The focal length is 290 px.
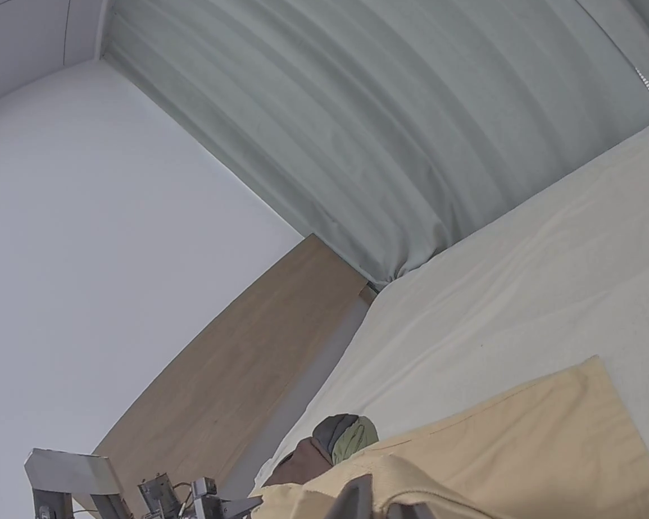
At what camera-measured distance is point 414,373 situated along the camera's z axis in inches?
23.48

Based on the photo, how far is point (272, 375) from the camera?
1068 millimetres

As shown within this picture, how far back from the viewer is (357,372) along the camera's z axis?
34.04 inches

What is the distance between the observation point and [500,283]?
60.0 cm

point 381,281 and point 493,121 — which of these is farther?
point 381,281

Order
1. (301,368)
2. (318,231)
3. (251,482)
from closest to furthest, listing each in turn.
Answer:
(251,482)
(301,368)
(318,231)

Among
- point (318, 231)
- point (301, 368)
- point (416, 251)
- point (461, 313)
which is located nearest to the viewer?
point (461, 313)

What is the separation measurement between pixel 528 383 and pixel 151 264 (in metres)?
1.33

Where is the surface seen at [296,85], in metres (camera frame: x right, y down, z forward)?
(-0.137, -0.744, 1.207)

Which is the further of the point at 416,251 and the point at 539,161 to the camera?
the point at 416,251

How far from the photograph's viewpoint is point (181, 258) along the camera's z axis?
4.095 feet

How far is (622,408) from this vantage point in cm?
17.3

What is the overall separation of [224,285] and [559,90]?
1.44 metres

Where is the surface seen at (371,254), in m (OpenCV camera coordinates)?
(0.230, -0.030, 1.455)

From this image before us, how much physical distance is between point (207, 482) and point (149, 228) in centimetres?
116.3

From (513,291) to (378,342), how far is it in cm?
50.6

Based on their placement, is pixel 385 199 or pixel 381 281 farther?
pixel 381 281

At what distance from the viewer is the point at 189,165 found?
1.53m

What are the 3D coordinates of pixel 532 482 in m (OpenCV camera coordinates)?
(0.208, 0.220, 0.189)

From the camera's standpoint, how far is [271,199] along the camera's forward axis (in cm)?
155.1

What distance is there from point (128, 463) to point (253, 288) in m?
0.81

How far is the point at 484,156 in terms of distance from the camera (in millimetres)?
960

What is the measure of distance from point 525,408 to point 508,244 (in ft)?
1.90
